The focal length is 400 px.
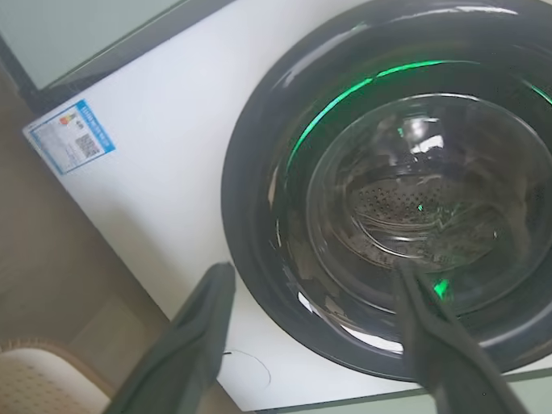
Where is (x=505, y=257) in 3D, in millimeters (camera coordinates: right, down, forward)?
(284, 62, 463)

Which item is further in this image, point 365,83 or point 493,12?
point 365,83

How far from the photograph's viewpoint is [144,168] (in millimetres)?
548

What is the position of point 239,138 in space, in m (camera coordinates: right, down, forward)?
(-0.041, -0.076, 0.452)

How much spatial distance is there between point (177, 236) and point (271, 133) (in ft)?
0.769

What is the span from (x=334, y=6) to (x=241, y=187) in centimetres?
21.8

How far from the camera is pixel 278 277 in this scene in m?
0.527

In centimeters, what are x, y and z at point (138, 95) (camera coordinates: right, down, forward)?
(-16.4, -13.3, 50.0)

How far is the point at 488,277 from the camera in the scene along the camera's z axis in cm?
48.1

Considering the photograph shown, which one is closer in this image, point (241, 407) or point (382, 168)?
point (382, 168)

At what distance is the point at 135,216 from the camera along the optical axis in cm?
59.5

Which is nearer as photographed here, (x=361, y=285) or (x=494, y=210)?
(x=494, y=210)

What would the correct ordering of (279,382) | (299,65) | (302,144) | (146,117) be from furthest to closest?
(279,382)
(146,117)
(302,144)
(299,65)

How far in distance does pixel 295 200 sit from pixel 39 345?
0.293 meters

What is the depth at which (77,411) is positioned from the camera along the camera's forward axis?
0.424 m

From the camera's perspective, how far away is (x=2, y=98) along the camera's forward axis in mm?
572

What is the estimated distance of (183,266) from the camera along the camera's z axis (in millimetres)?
617

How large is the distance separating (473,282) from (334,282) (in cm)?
18.3

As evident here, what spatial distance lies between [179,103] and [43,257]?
0.905 feet

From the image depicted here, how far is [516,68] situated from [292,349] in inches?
19.79

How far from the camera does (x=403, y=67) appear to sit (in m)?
0.378

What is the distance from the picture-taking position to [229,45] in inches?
17.19

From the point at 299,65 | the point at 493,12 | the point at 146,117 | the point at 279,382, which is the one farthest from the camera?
the point at 279,382
